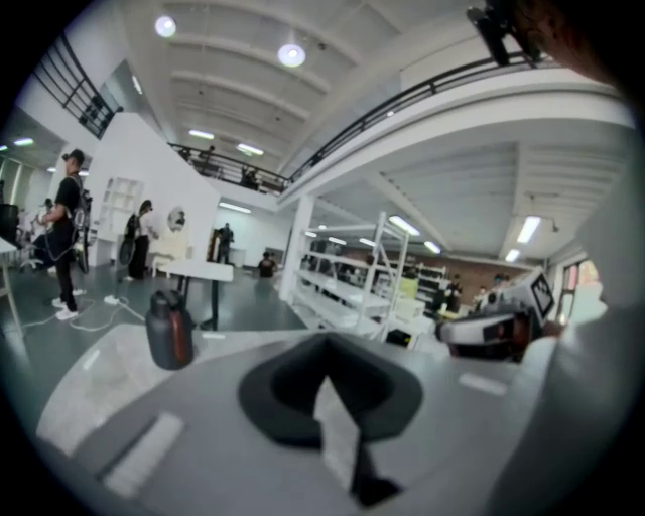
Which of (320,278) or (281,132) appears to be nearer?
(320,278)

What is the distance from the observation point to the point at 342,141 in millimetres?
2795

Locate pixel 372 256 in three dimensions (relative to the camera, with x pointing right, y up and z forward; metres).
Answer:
(0.470, 0.022, 1.432)

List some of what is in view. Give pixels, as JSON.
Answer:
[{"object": "bottle", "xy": [170, 330]}]

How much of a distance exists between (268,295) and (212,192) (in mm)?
2699

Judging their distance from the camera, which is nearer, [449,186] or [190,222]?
[449,186]

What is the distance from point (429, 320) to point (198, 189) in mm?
5185

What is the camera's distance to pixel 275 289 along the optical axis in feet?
12.479

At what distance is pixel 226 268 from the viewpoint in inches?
66.37

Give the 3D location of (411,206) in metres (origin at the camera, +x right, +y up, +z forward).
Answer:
(1.774, 1.068, 2.732)

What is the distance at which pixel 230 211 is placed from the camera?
507.6 centimetres

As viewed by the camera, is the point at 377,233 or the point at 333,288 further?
the point at 333,288

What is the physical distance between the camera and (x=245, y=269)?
5362 millimetres

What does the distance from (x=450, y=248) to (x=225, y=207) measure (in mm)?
8648

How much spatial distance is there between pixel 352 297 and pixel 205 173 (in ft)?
18.898

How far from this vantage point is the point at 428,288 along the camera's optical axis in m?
5.217

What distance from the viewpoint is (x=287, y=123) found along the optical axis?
15.896ft

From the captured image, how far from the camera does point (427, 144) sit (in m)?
1.046
